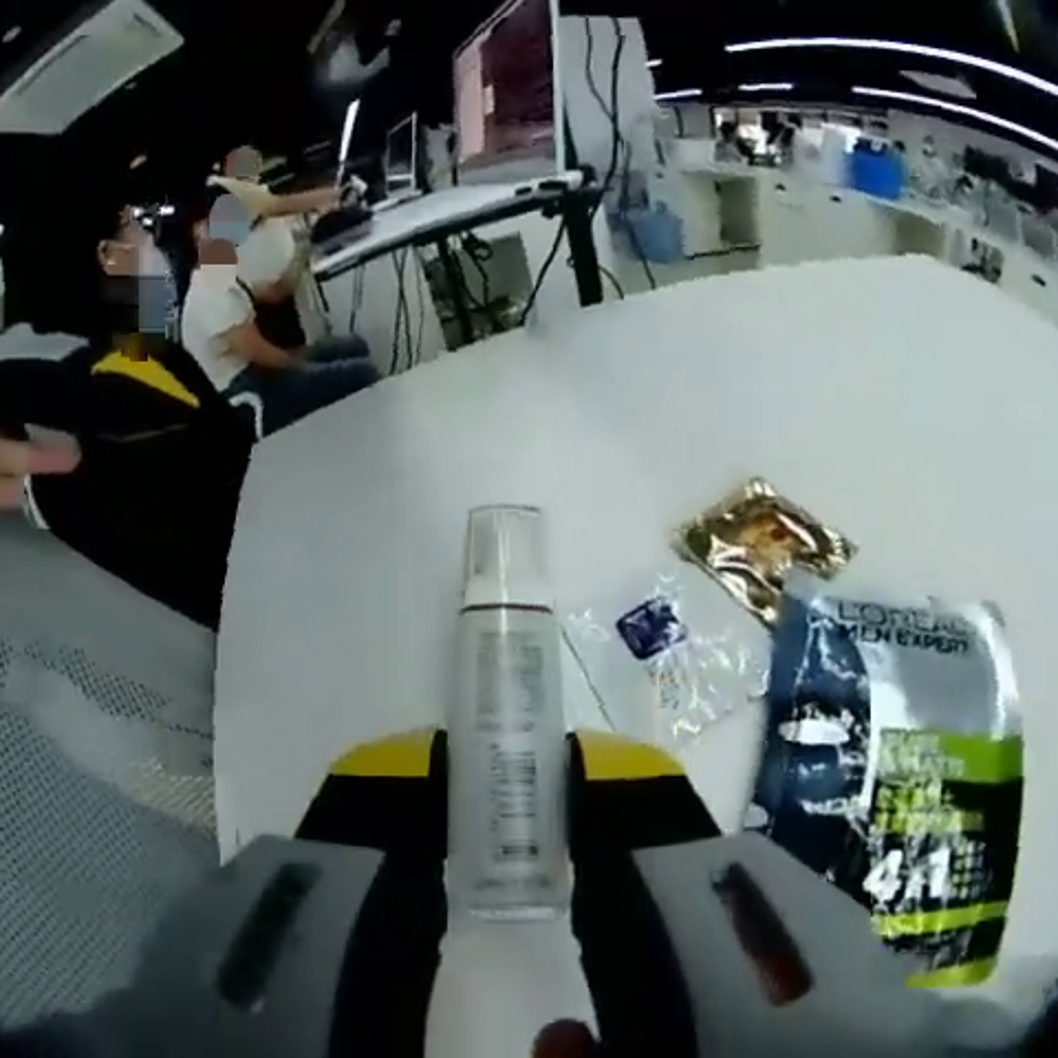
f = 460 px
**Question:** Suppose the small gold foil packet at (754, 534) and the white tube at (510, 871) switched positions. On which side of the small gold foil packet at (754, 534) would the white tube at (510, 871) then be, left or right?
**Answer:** right

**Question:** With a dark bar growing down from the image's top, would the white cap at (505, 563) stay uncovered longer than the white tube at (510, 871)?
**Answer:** no

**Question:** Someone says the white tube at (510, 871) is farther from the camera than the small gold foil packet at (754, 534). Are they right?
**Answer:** no

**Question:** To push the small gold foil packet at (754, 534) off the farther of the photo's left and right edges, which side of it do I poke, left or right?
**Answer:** right

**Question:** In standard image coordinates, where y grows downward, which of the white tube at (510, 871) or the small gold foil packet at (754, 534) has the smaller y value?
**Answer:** the small gold foil packet

